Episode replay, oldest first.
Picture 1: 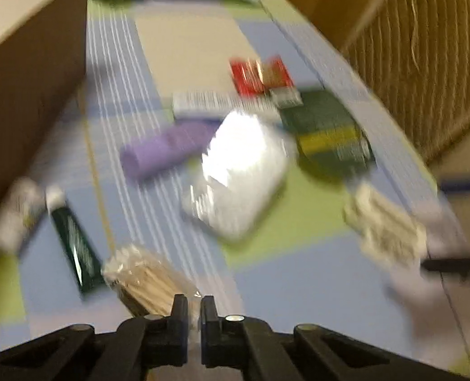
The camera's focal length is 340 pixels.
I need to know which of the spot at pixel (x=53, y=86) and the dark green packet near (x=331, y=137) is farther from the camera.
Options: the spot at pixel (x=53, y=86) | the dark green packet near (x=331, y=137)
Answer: the dark green packet near (x=331, y=137)
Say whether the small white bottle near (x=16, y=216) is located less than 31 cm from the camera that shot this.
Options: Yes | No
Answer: Yes
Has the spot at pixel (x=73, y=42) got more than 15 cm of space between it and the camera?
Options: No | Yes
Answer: Yes
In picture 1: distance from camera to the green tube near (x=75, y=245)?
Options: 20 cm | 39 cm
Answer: 20 cm
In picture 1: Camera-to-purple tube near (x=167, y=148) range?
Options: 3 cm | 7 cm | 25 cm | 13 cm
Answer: 25 cm
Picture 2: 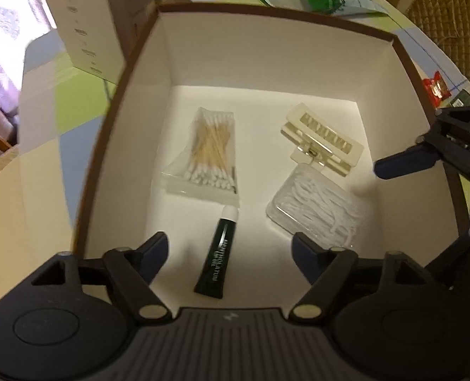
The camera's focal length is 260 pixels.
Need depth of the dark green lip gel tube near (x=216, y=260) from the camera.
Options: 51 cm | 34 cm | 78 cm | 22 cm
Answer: 22 cm
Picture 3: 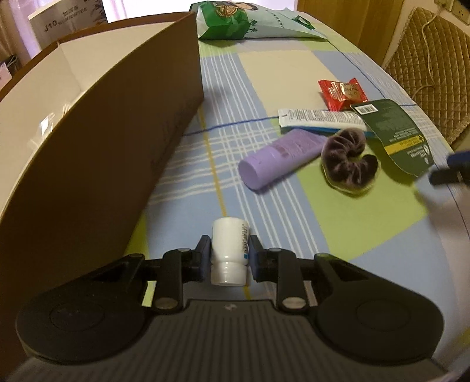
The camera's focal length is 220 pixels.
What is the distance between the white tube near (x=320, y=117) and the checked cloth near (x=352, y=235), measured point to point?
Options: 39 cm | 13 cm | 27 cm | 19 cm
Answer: 13 cm
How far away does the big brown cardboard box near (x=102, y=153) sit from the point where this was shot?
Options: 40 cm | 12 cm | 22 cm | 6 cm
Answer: 12 cm
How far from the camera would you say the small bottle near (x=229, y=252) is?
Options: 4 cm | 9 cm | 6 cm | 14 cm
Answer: 14 cm
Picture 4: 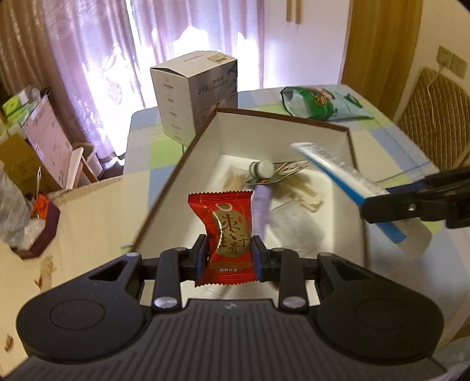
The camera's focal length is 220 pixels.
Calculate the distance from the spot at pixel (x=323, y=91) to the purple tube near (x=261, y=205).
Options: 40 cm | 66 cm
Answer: 40 cm
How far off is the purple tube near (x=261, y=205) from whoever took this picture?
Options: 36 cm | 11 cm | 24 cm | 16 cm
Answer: 36 cm
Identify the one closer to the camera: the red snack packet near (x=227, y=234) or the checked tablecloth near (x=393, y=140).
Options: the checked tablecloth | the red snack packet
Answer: the red snack packet
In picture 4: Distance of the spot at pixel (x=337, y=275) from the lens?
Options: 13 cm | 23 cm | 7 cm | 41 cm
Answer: 7 cm
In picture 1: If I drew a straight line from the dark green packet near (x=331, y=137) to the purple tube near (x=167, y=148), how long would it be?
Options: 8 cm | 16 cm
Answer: 16 cm
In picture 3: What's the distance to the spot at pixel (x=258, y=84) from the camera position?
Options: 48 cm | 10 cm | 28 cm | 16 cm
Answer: 28 cm
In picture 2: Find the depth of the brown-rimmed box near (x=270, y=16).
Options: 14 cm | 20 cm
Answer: 20 cm
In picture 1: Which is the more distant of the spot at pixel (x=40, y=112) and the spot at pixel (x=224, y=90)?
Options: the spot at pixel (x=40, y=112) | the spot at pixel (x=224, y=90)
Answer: the spot at pixel (x=224, y=90)
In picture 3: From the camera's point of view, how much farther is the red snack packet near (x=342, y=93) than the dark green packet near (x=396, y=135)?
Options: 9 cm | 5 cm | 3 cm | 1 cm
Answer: 5 cm
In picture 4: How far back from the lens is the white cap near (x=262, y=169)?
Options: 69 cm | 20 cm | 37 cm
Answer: 37 cm
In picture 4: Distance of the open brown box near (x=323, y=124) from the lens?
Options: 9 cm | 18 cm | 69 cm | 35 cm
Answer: 35 cm
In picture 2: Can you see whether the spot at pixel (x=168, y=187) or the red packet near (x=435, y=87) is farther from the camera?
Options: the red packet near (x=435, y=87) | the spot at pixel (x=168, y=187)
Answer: the red packet near (x=435, y=87)
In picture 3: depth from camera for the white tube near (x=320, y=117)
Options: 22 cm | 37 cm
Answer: 22 cm
